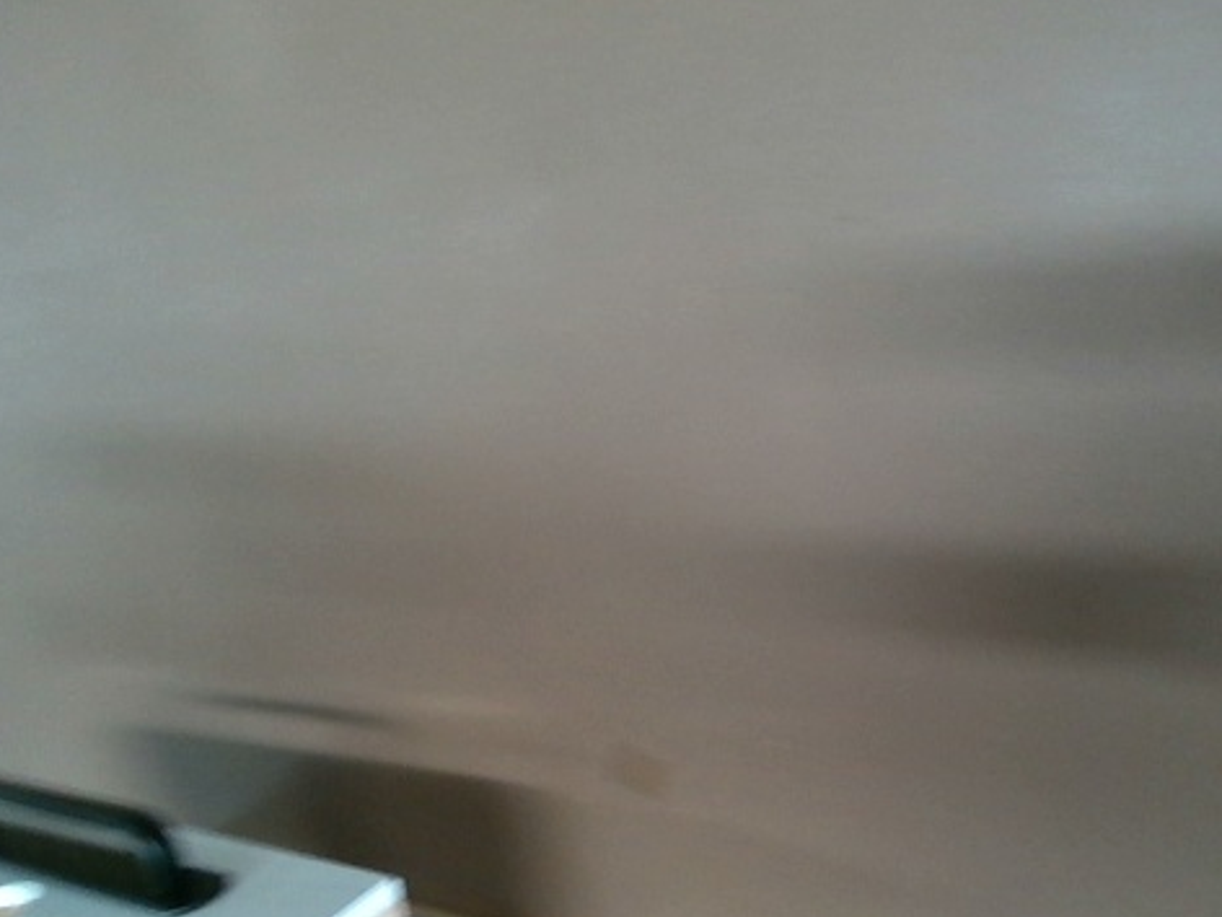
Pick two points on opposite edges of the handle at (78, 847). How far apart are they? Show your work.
True size ~ 3.7 cm
Edge pixels: (68, 883), (93, 799)
Size in pixels = sqrt((93 - 68)**2 + (883 - 799)**2) = 88 px
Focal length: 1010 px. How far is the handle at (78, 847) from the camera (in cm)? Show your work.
Distance from the camera = focal length * true size / size in pixels = 1010 * 3.7 / 88 = 42.5 cm
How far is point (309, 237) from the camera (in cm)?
45.5
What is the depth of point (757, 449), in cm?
38.7
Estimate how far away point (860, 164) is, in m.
0.33
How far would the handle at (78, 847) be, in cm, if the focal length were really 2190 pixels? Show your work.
Distance from the camera = focal length * true size / size in pixels = 2190 * 3.7 / 88 = 92.1 cm
